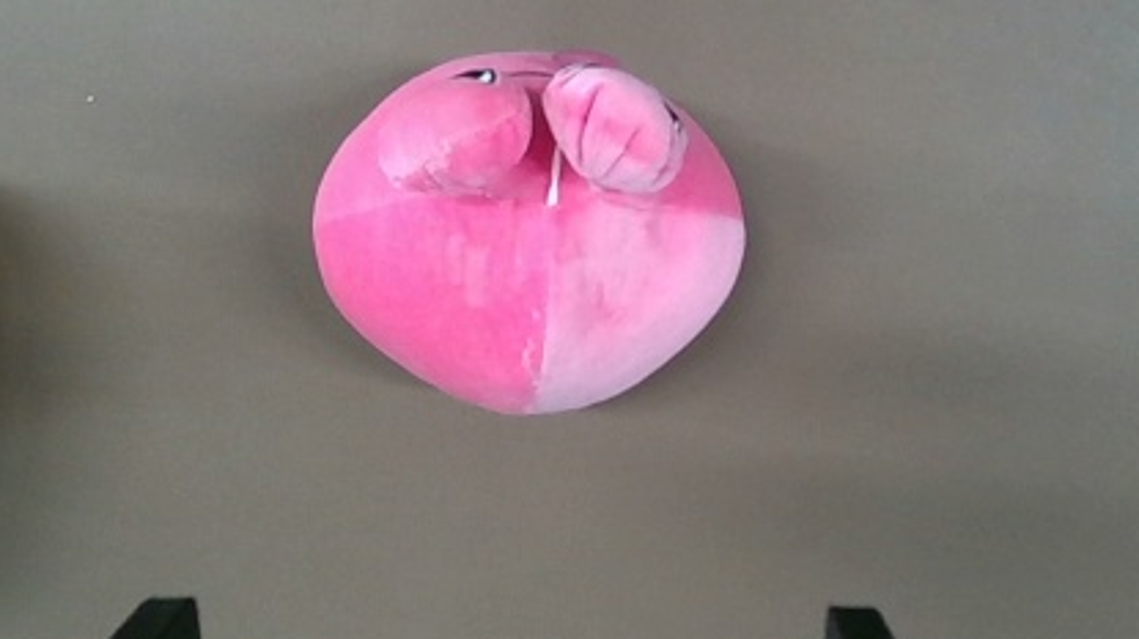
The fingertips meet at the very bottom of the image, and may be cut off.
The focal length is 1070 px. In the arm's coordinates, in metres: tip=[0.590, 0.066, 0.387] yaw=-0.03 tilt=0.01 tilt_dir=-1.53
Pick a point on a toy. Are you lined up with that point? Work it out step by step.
Toy: at (528, 228)
Going straight down, the gripper lands at: (560, 310)
Gap right in the picture ≈ -0.011 m
Gap up in the picture ≈ 0.034 m
Picture right, in the arm's axes = (cos(yaw), sin(yaw)) = (cos(-0.03), sin(-0.03)) = (1.000, -0.030)
Picture up, in the arm's axes = (-sin(yaw), cos(yaw)) = (0.030, 1.000)
Move = gap right · picture right + gap up · picture up = -0.011 · (1.000, -0.030) + 0.034 · (0.030, 1.000) = (-0.010, 0.034) m
Target = tip + move = (0.590, 0.066) + (-0.010, 0.034) = (0.580, 0.100) m
Length of the move = √((-0.010)² + 0.034²) = 0.035 m
Lined up (within 0.02 m)? 0.035 ≥ 0.02, so no
